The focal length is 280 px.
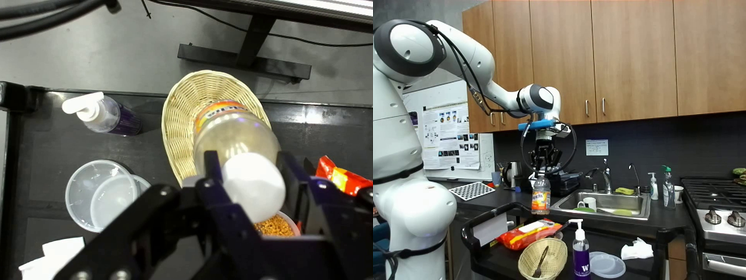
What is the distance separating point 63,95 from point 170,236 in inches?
18.34

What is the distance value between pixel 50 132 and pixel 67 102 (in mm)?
258

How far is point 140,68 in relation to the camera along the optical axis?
1.412 metres

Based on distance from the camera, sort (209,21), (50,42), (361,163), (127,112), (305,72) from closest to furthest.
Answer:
(127,112)
(361,163)
(305,72)
(209,21)
(50,42)

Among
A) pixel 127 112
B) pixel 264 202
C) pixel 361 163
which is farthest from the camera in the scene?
pixel 361 163

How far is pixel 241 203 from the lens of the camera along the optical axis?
146mm

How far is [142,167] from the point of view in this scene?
0.499 metres

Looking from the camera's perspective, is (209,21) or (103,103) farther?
(209,21)

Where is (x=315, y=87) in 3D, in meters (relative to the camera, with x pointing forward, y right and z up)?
(1.334, 0.612, 0.251)

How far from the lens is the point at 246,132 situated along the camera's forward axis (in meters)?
0.178

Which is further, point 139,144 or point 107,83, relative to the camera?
point 107,83

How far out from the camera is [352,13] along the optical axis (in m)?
0.475

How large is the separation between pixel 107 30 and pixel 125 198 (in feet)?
3.900

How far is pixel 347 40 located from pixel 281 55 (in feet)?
1.047

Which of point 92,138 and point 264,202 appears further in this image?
point 92,138

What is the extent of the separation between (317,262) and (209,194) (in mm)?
47

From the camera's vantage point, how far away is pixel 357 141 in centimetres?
47.2

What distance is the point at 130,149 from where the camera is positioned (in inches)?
19.79

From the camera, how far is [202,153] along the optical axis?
183 mm

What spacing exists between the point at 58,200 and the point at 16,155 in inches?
4.30

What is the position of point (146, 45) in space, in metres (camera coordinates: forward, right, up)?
(1.411, -0.193, 0.465)

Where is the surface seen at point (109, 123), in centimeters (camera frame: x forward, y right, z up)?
(36.1, -9.6, 2.1)

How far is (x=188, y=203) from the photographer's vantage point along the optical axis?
0.120 meters
